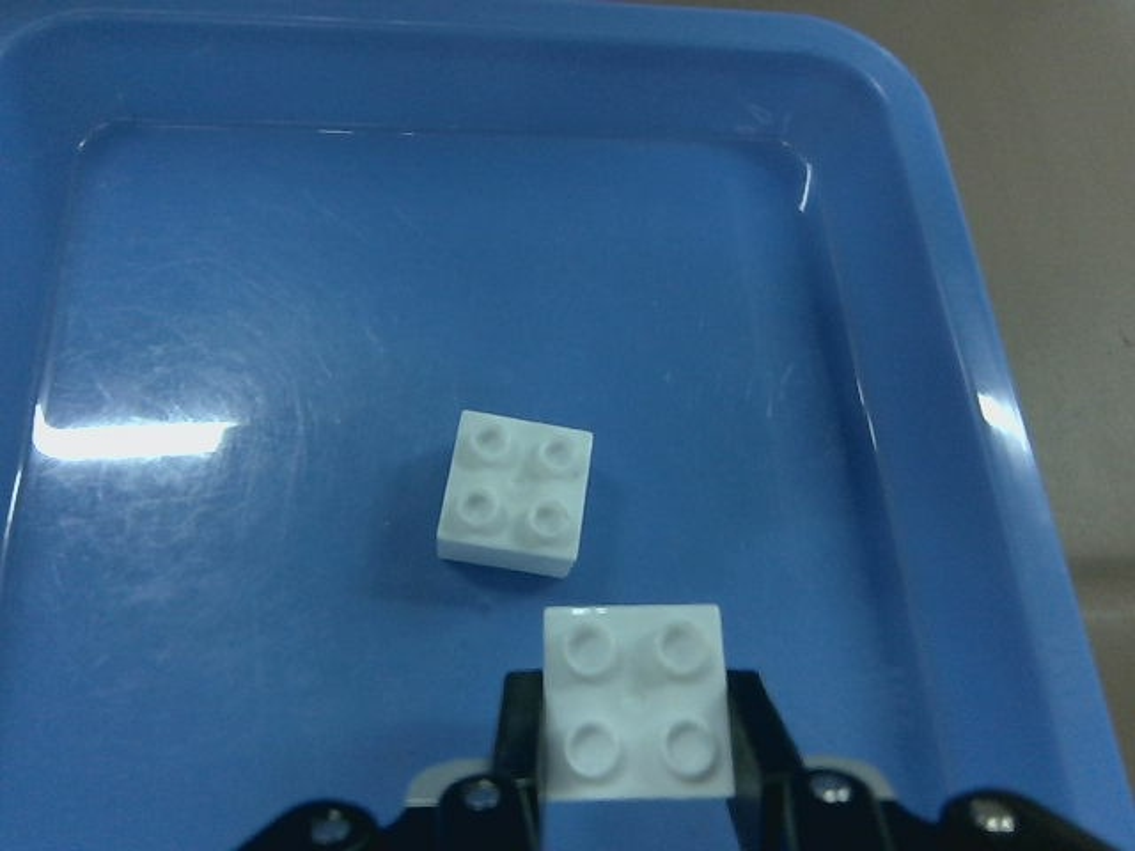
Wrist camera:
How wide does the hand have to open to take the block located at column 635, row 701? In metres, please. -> 0.031 metres.
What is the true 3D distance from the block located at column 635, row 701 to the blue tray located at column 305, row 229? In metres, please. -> 0.162 metres.
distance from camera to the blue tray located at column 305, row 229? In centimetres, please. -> 23.4 centimetres.
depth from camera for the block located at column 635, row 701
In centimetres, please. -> 14.3 centimetres.
